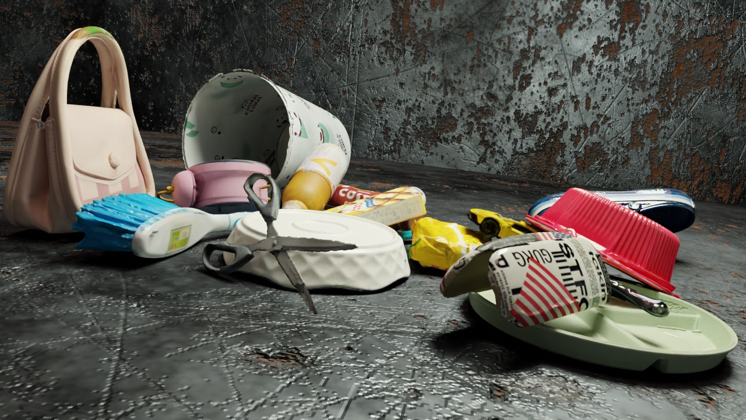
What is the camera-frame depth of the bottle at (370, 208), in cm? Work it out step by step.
Edges: (328, 211), (418, 188)
True size parallel to the image plane: about 14.8 cm
Apparent size = sqrt((418 - 328)^2 + (211 - 188)^2) = 93 px
Focal length: about 530 px
Depth = focal length * true size / apparent size = 530 * 14.8 / 93 = 84.3 cm
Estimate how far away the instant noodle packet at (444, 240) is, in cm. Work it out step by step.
Edges: (412, 223), (488, 240)
True size parallel to the image plane: about 9.5 cm
Apparent size = sqrt((488 - 412)^2 + (240 - 223)^2) = 78 px
Depth = focal length * true size / apparent size = 530 * 9.5 / 78 = 64.6 cm
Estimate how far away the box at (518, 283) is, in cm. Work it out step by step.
Edges: (443, 295), (604, 262)
True size parallel to the image plane: about 13.8 cm
Apparent size = sqrt((604 - 443)^2 + (295 - 262)^2) = 164 px
Depth = focal length * true size / apparent size = 530 * 13.8 / 164 = 44.6 cm
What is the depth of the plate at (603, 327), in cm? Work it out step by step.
Edges: (469, 302), (737, 341)
True size parallel to the image plane: about 25.0 cm
Apparent size = sqrt((737 - 469)^2 + (341 - 302)^2) = 271 px
Depth = focal length * true size / apparent size = 530 * 25.0 / 271 = 48.9 cm
